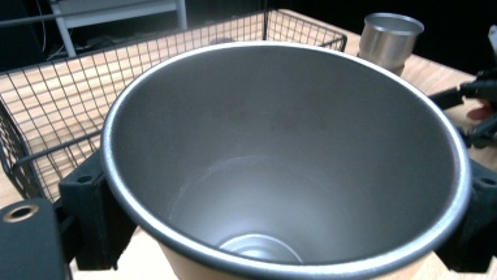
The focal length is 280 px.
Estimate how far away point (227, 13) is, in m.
2.460
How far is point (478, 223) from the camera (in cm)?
6.3
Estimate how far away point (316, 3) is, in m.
1.461
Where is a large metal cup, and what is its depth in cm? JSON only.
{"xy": [285, 163], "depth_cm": 11.8}
